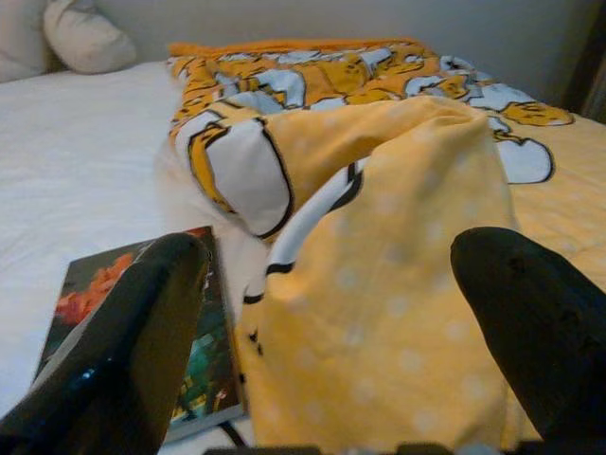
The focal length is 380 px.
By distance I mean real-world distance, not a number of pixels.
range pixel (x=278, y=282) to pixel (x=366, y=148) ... 10.0 cm.
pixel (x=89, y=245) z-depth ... 40.3 cm.
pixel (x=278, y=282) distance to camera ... 20.2 cm.
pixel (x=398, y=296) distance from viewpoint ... 19.6 cm.
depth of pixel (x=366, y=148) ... 24.0 cm.
